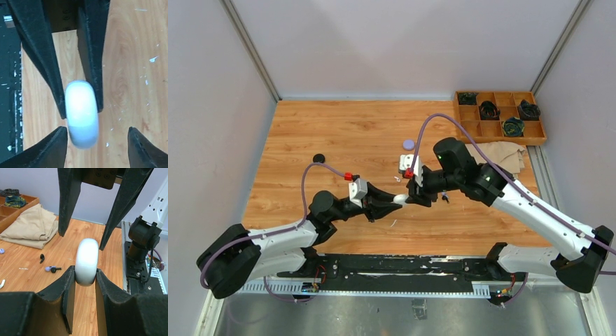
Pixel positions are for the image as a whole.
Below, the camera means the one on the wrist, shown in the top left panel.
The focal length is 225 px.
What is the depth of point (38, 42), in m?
0.141
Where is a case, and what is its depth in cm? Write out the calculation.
Pixel: (82, 113)
Endpoints: (79, 80), (85, 148)
Span in pixels = sqrt((85 - 79)**2 + (148 - 80)**2) = 68 px
True span ~ 4.8 cm
Depth = focal length * true span / span in pixels = 225 * 4.8 / 68 = 15.9 cm
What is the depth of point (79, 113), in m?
0.148
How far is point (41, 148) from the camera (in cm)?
10.4
